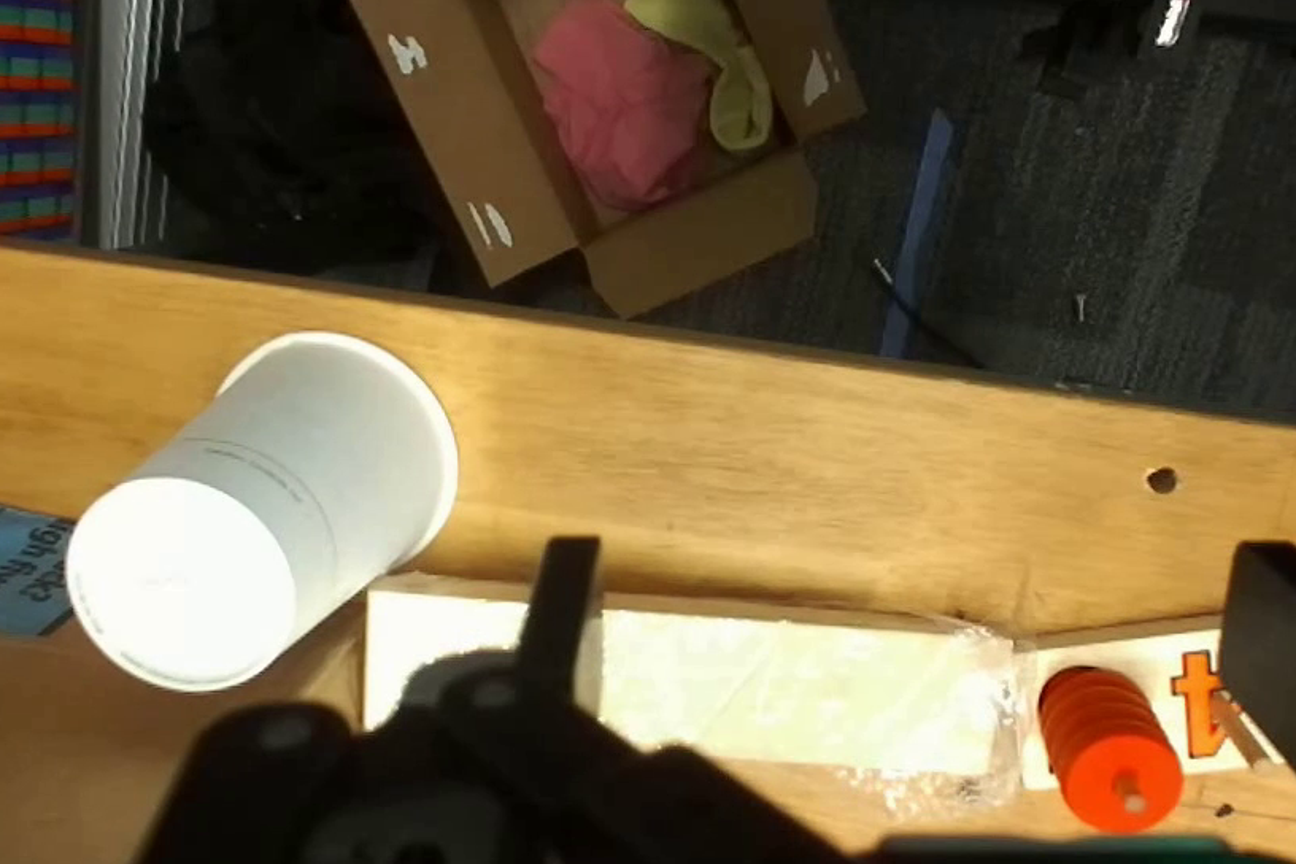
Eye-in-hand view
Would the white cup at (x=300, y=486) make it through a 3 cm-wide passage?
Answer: no
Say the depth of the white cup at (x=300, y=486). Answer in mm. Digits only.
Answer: 314
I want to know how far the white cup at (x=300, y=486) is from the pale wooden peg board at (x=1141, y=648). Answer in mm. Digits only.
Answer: 274
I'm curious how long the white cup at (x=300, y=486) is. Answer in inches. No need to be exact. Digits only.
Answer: 5
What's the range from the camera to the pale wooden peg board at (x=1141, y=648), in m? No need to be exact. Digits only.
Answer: 0.39
